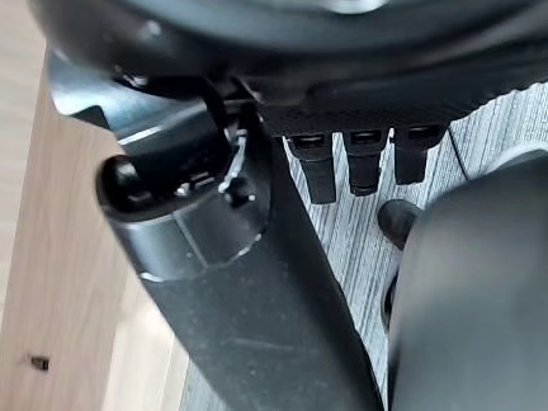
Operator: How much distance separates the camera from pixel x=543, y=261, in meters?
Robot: 0.068 m from the camera.
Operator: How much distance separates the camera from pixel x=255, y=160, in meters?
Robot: 0.066 m from the camera.
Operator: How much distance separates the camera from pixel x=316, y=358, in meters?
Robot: 0.078 m from the camera.
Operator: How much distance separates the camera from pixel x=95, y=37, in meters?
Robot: 0.053 m from the camera.
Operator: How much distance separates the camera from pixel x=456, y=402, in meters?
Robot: 0.076 m from the camera.
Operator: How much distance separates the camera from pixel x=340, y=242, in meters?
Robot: 0.541 m from the camera.
